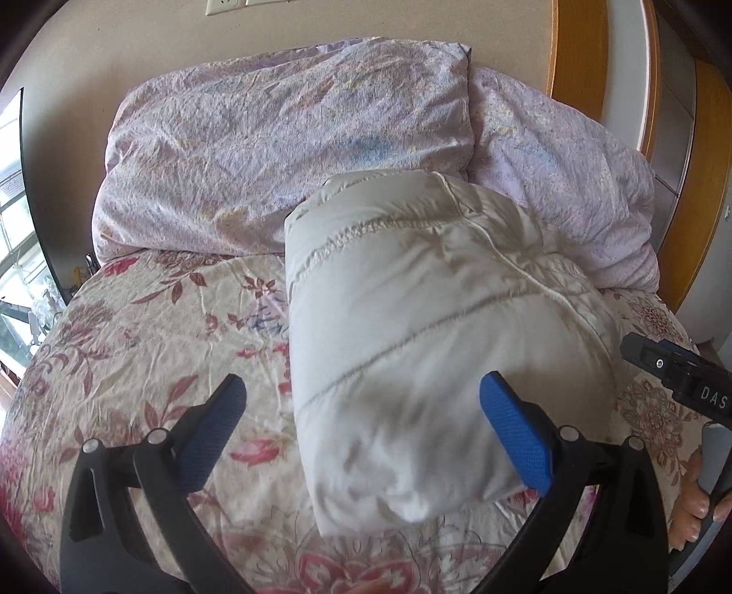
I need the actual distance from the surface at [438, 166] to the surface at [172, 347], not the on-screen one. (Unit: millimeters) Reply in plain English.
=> It's about 370 mm.
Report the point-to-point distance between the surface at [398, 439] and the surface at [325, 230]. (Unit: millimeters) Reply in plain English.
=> Looks like 144 mm.
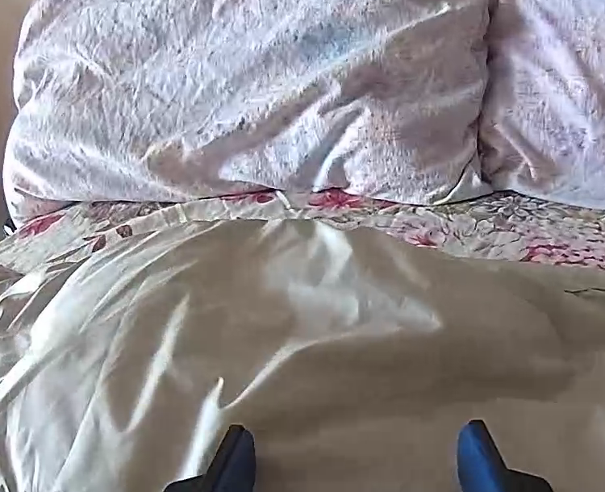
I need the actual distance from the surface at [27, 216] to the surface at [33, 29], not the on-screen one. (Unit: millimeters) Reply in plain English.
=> It's about 283 mm.
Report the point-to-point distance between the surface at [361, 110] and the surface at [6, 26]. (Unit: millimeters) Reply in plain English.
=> Looks like 723 mm.
